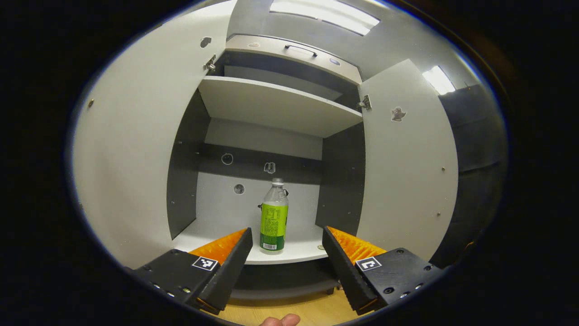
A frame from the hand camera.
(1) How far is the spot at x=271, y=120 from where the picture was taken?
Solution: The camera is 0.465 m from the spot at x=271, y=120.
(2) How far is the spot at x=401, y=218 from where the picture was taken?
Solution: The camera is 0.222 m from the spot at x=401, y=218.
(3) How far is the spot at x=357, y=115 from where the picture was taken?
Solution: The camera is 0.372 m from the spot at x=357, y=115.
